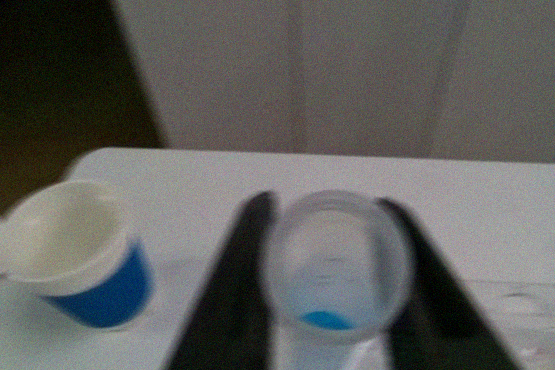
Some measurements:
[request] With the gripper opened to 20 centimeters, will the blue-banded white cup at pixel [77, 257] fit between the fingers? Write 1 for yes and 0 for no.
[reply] 1
